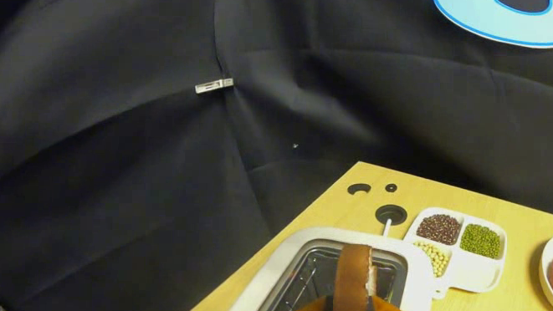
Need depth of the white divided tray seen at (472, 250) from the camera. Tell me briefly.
Around 292 mm.
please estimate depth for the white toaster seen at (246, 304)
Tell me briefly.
Around 159 mm.
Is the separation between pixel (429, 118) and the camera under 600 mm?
Yep.
